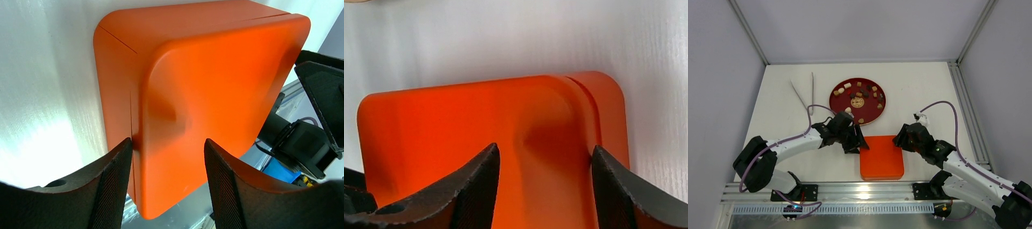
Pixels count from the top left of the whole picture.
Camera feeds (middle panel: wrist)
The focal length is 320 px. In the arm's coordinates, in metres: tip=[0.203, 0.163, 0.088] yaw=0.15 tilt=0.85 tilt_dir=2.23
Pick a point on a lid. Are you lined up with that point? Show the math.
Lid: pixel (452, 141)
Spot straight below the gripper: (548, 152)
Gap right in the image: about -0.064 m
Gap up in the image: about -0.003 m
Image right, in the arm's axes = (cos(yaw), sin(yaw)) = (cos(0.15), sin(0.15)) = (0.989, 0.149)
Image up, in the arm's axes = (-sin(yaw), cos(yaw)) = (-0.149, 0.989)
Move = gap right * image right + gap up * image up = -0.064 * (0.989, 0.149) + (-0.003) * (-0.149, 0.989) = (-0.063, -0.013) m
New position = tip + move = (0.203, 0.163) + (-0.063, -0.013) = (0.140, 0.150) m
Length of the move = sqrt((-0.063)^2 + (-0.013)^2) = 0.064 m
Lined up (within 0.02 m)? 0.064 >= 0.02, so no
